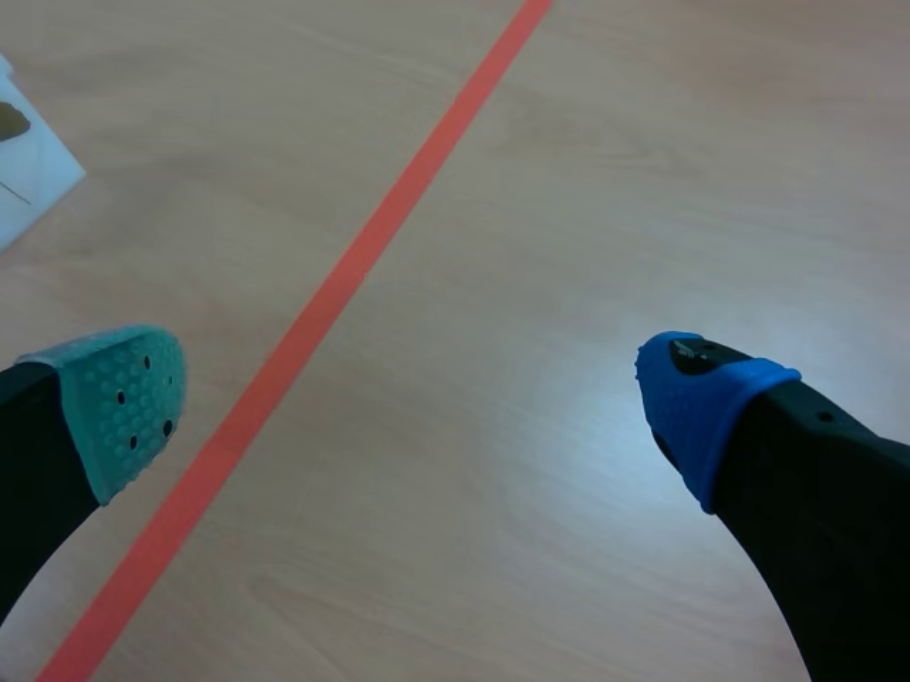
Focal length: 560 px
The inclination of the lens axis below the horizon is 63 degrees.
